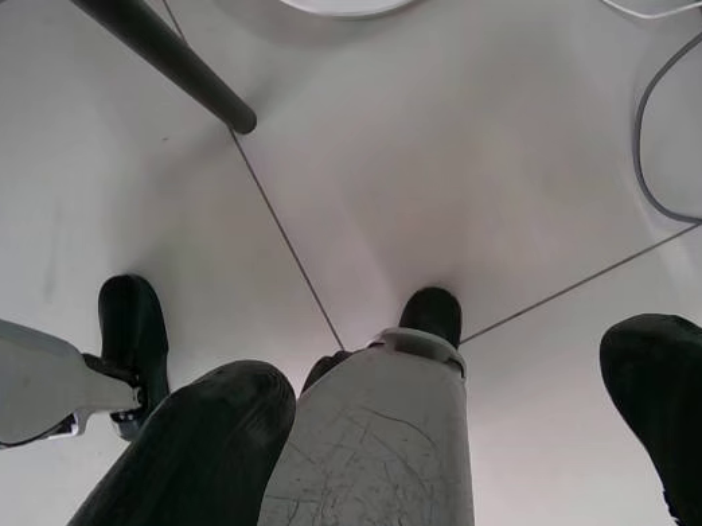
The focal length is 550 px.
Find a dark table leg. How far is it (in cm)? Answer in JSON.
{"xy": [218, 104], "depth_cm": 52.3}
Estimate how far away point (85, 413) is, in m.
0.521
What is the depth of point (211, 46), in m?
0.610
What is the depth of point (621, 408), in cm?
9.6
